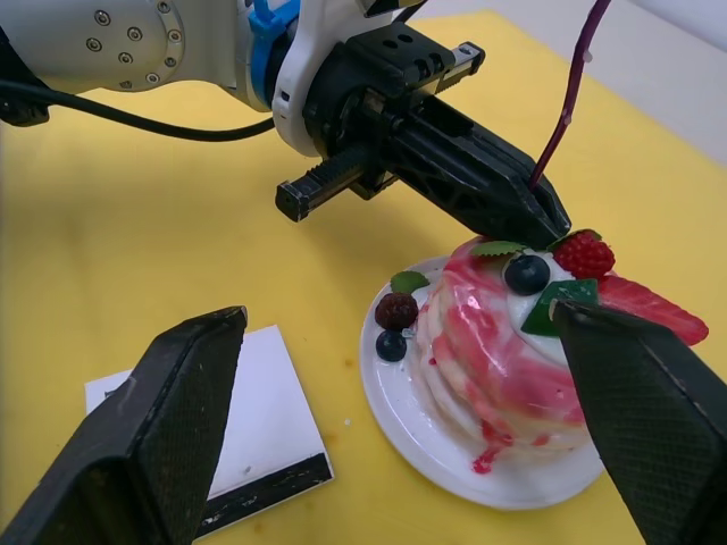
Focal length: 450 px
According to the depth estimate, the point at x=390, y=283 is 23.7 centimetres from the camera.
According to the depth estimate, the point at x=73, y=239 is 23.8 centimetres from the camera.
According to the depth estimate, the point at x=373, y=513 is 17.6 centimetres from the camera.
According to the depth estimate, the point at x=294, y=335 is 22.0 centimetres from the camera.
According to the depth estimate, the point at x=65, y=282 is 22.2 centimetres from the camera.
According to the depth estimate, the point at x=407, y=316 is 20.8 centimetres from the camera.
